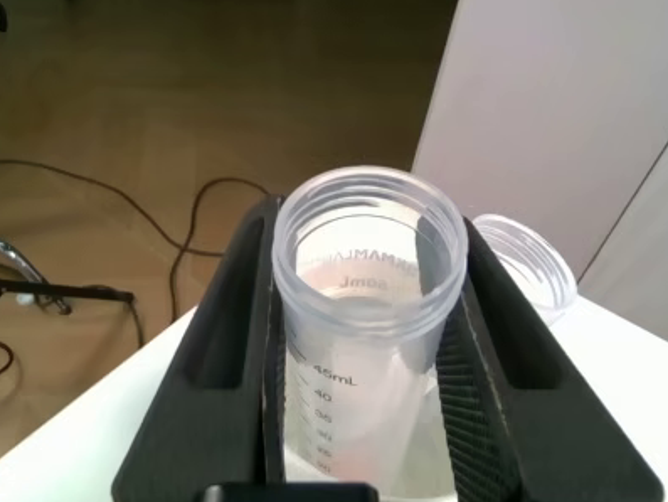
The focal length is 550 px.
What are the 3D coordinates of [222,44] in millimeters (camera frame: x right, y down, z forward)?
(-448, -830, 2147)

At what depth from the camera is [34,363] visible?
1.060 m

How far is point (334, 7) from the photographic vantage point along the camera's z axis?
2.529 m

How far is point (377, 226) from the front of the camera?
4.37 inches

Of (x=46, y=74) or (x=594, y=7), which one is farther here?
(x=46, y=74)

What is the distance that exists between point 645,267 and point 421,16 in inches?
74.89

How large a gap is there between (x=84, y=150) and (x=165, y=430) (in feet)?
5.525

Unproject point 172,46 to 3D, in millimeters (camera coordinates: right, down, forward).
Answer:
(-638, -807, 2092)

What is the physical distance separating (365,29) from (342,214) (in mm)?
2481

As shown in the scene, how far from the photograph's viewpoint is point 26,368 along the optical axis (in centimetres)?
104.8

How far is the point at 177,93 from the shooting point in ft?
6.056

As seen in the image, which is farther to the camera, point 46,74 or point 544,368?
point 46,74

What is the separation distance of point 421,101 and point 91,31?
1.345 m

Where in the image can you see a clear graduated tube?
[365, 368]

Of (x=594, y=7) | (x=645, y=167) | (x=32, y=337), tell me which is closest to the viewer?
(x=594, y=7)

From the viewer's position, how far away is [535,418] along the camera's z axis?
0.075m

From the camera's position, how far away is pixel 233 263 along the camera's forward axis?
0.101 metres

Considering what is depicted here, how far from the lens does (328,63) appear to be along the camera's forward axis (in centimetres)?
211.7
